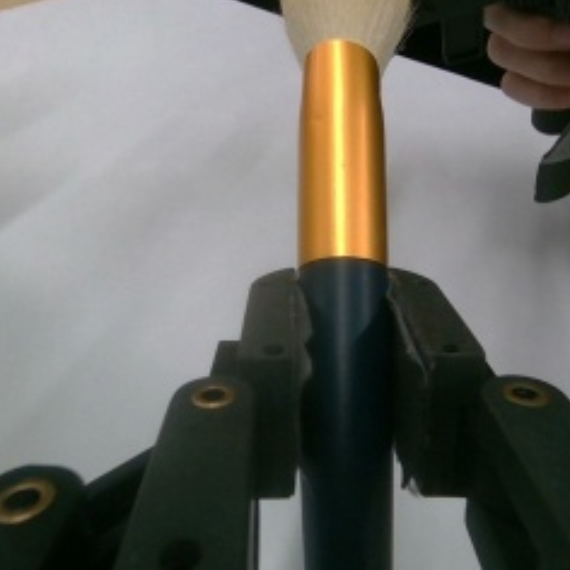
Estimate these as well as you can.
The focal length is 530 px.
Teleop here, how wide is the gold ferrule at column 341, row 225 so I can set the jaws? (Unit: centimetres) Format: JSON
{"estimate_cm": 1.4}
